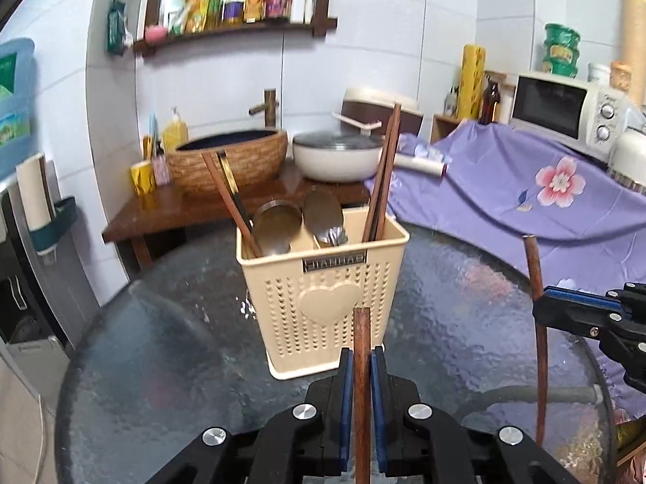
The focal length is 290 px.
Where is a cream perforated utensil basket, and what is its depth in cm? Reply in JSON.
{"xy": [306, 293], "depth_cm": 24.2}
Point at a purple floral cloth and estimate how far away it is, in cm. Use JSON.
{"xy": [508, 183], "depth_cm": 82.4}
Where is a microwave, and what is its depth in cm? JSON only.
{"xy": [573, 112], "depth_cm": 64.6}
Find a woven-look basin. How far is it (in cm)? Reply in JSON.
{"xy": [256, 155], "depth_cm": 69.7}
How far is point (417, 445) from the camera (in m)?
0.07
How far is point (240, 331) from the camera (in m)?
0.35
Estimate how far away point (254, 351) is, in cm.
33.1
